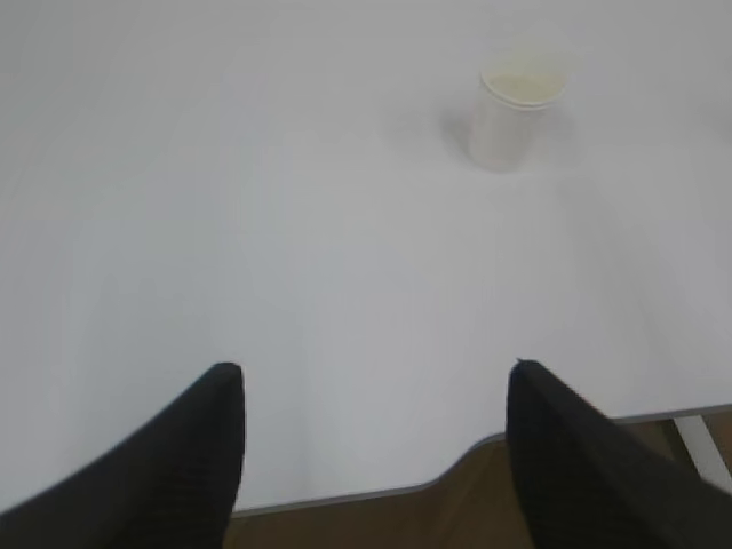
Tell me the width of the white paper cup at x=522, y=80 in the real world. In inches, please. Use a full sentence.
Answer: From the image, the width of the white paper cup at x=522, y=80 is estimated at 2.0 inches.
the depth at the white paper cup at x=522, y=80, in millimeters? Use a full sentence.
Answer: The white paper cup at x=522, y=80 sits 457 millimeters from the camera.
